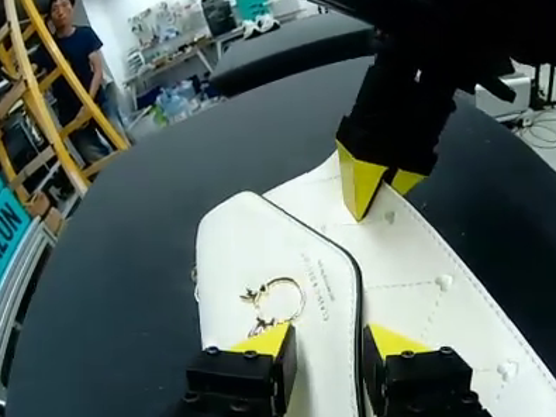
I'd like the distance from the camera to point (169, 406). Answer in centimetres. 16.5 centimeters
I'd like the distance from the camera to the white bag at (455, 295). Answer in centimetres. 11.1 centimeters
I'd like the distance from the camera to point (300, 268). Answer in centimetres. 15.6 centimeters
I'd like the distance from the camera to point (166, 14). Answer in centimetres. 387.3 centimeters
